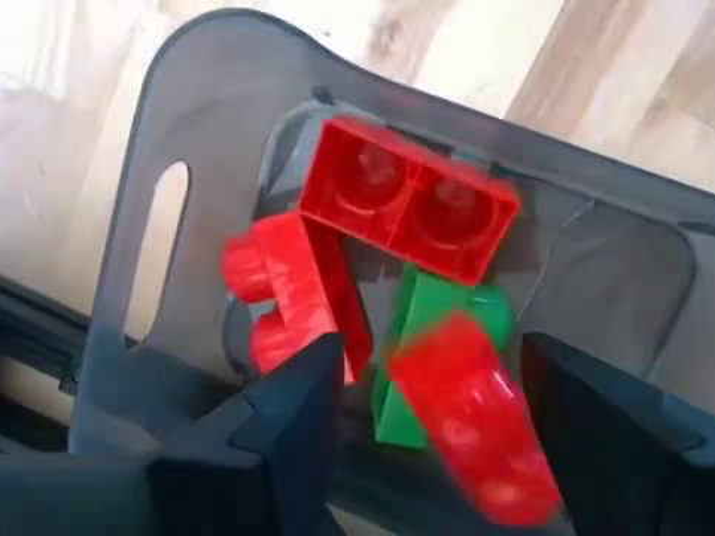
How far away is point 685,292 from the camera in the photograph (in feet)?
0.61

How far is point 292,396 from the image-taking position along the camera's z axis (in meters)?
0.07

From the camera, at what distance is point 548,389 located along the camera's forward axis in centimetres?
8.8

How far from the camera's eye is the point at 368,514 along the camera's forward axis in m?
0.20

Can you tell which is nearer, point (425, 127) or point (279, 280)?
point (279, 280)

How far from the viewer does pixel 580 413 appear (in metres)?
0.08

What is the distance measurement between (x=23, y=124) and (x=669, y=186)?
258 mm

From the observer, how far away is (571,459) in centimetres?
8.0

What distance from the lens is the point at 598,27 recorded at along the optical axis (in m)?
0.17

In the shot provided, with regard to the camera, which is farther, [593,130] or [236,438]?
[593,130]

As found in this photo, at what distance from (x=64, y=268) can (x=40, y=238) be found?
0.051 ft

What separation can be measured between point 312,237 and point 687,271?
5.91 inches

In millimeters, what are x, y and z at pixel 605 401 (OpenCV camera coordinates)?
(37, 20, 69)

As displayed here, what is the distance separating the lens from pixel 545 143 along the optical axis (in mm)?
181

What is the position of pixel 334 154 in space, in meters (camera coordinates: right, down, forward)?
(-0.007, -0.034, 0.144)

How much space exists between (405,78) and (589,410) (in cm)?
14.5

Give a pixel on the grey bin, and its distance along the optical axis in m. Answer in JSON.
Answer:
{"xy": [604, 283], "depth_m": 0.190}

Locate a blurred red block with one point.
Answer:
(477, 425)

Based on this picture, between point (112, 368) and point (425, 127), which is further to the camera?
point (425, 127)
